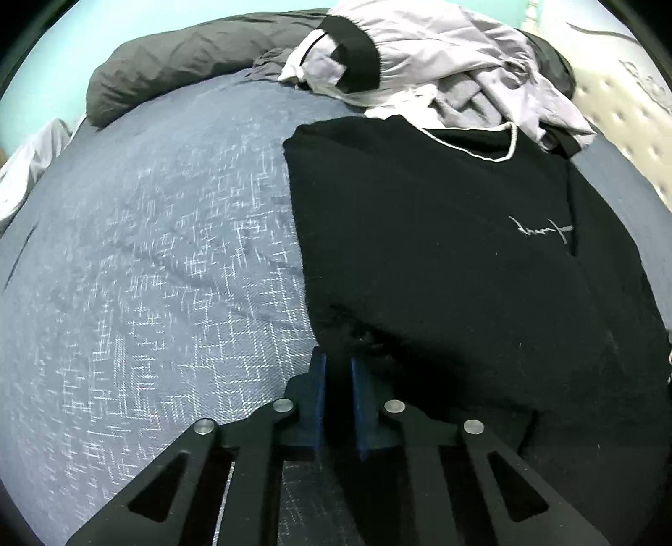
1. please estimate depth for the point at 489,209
around 17 cm
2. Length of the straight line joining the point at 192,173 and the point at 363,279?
around 21 cm
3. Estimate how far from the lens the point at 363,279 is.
around 12 cm
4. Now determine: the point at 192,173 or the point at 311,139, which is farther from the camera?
the point at 192,173
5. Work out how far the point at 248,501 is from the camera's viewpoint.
around 4 cm
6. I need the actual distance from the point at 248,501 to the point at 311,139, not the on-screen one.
around 21 cm
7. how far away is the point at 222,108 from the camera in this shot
around 31 cm
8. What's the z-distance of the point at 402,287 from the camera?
around 12 cm
